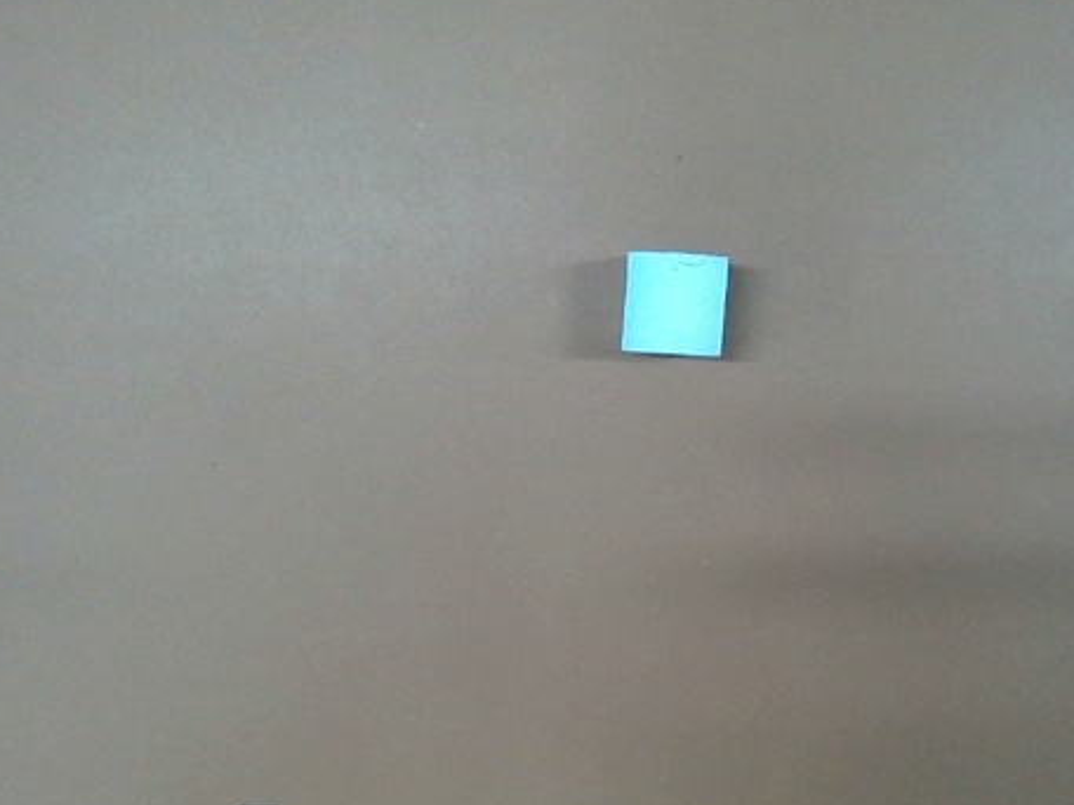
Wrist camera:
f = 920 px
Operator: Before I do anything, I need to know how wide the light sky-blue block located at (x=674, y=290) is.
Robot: roughly 6.0 centimeters
